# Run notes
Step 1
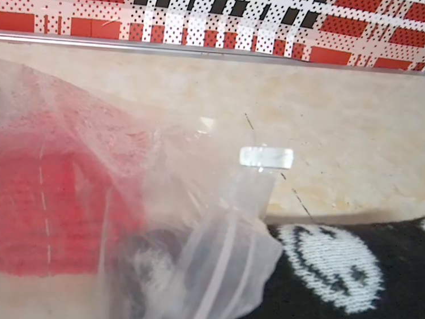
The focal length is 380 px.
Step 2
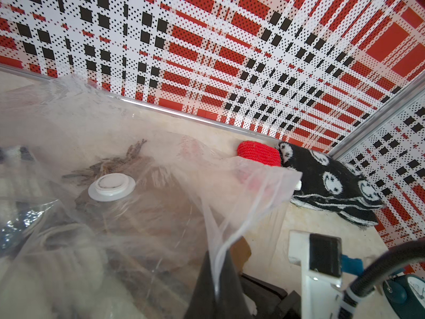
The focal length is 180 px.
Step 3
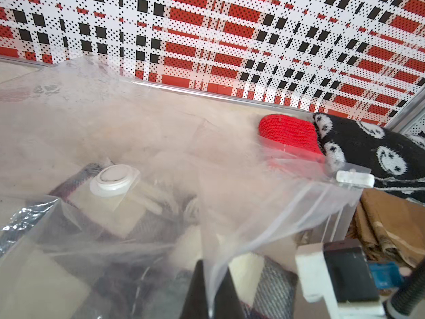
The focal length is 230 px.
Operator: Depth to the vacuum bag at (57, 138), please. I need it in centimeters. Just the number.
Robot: 34.8
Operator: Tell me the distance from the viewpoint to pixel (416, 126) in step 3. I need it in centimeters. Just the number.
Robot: 67.3
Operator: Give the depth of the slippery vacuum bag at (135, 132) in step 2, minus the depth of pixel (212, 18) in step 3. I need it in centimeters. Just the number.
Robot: -6.0
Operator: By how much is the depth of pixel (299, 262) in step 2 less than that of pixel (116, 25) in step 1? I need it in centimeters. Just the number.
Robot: 34.3
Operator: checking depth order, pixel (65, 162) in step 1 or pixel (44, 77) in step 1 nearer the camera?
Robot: pixel (65, 162) in step 1
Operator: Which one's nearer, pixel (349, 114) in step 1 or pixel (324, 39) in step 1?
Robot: pixel (349, 114) in step 1
